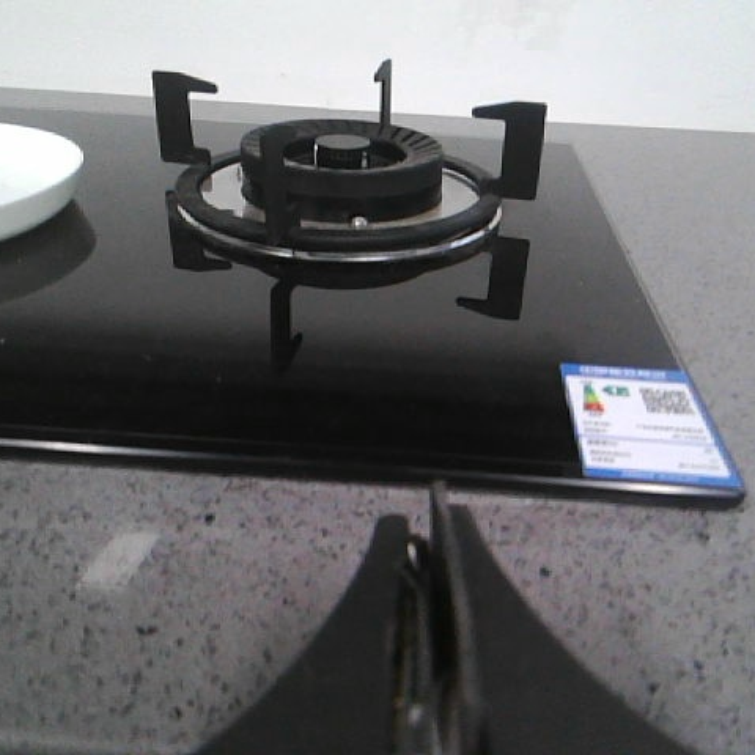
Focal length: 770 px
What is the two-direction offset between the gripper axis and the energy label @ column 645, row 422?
It's 0.073 meters to the right and 0.039 meters down in the gripper's frame.

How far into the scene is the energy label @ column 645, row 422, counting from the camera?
0.257 meters.

